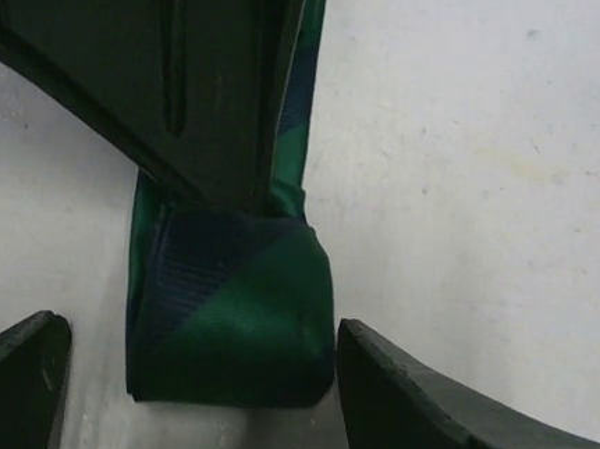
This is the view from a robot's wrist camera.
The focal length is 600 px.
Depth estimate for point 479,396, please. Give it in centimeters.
9.7cm, roughly.
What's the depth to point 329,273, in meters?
About 0.137m from the camera.
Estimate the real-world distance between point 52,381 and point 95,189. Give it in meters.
0.056m
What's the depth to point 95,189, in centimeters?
Around 16.3cm.
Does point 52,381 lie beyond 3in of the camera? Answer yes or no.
Yes.
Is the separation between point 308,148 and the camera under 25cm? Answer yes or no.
Yes.
